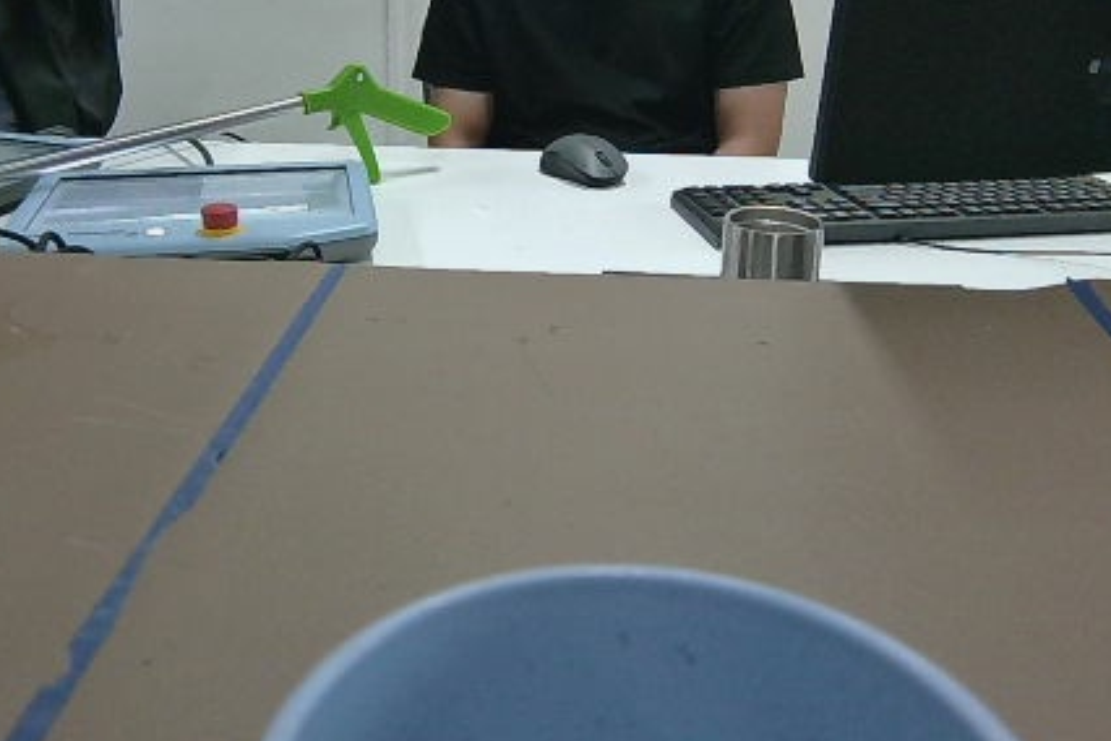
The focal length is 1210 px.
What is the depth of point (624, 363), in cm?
54.9
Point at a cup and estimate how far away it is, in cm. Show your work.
Position in the image: (768, 243)
Edge pixels: (723, 243), (822, 243)
Size in pixels = 822 - 723 = 99 px
True size: about 5.6 cm
Distance = focal length * true size / size in pixels = 1210 * 5.6 / 99 = 68.4 cm
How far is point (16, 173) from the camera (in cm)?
105.6
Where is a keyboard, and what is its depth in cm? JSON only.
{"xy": [1070, 204], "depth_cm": 111.0}
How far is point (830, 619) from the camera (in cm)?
20.7
